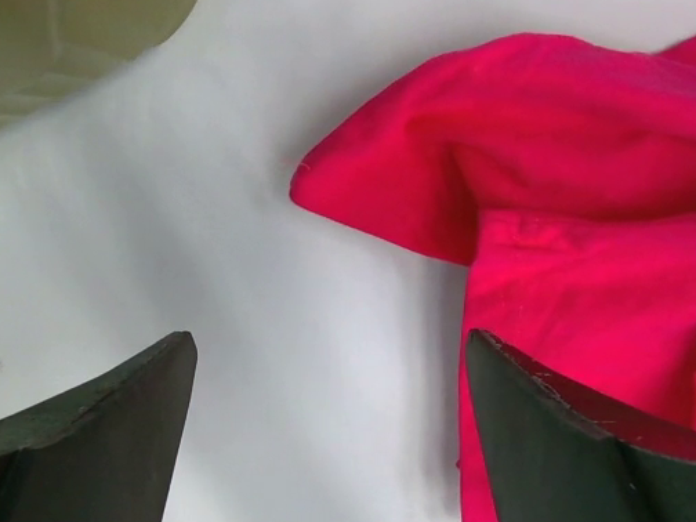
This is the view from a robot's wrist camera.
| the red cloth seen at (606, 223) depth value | 8.5 inches |
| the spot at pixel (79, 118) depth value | 9.4 inches |
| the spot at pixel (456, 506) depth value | 10.6 inches |
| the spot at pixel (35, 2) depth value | 6.0 inches |
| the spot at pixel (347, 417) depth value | 10.3 inches |
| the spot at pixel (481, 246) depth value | 8.6 inches |
